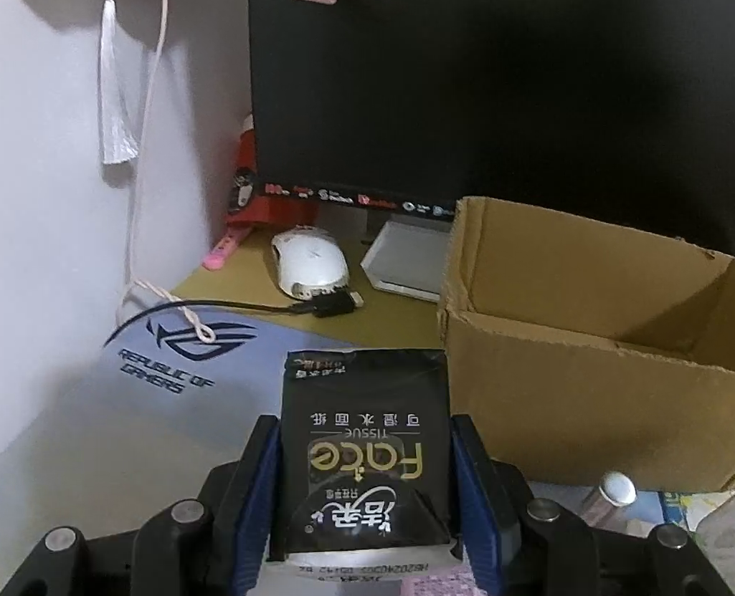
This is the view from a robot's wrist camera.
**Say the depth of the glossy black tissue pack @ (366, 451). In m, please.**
From the viewpoint of this photo, the glossy black tissue pack @ (366, 451) is 0.106 m away.

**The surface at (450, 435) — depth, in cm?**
From the viewpoint of this photo, the surface at (450, 435) is 11.0 cm away.

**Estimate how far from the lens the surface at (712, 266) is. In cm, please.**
The depth of the surface at (712, 266) is 27.2 cm.

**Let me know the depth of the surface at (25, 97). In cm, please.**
Measured from the camera, the surface at (25, 97) is 21.8 cm away.

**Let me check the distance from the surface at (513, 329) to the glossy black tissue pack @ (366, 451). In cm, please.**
The vector from the surface at (513, 329) to the glossy black tissue pack @ (366, 451) has a length of 27.3 cm.

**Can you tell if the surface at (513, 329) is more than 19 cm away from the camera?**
yes

